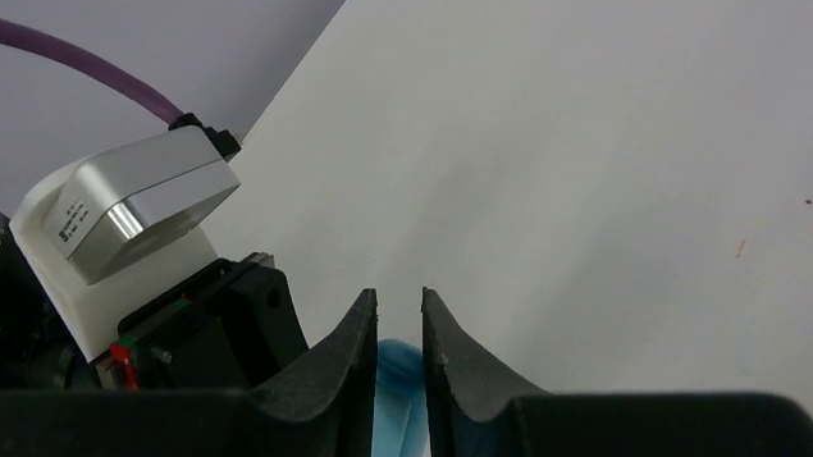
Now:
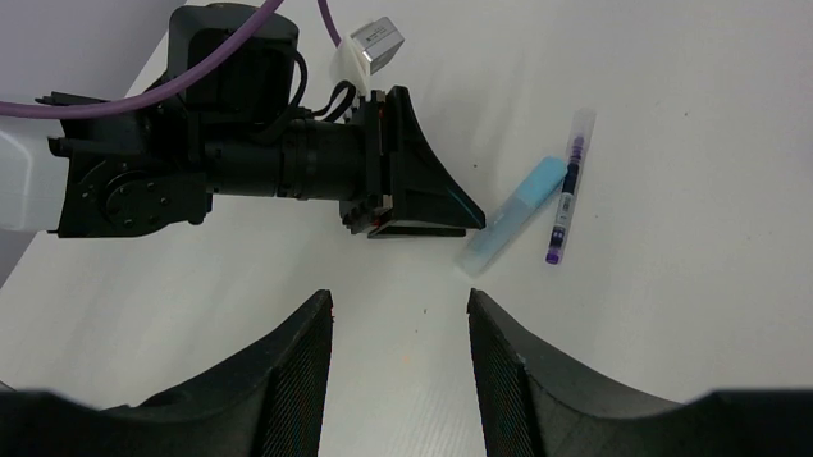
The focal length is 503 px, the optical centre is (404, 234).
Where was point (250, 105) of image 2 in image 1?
moved
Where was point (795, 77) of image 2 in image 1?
out of view
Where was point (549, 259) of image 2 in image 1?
out of view
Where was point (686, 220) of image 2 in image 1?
out of view
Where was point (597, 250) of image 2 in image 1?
out of view
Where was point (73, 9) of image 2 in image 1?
out of view
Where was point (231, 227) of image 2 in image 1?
[420, 221]
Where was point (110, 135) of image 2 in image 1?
moved
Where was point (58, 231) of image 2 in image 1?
moved
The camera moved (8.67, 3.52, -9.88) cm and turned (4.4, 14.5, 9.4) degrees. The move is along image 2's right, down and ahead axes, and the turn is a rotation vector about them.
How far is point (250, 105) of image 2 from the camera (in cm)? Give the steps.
Match in image 1: it moved, so can't triangulate
Depth by eye ≈ 29.4 cm
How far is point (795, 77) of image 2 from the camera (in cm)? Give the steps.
Match in image 1: out of view, so can't triangulate
Depth by eye ≈ 37.8 cm
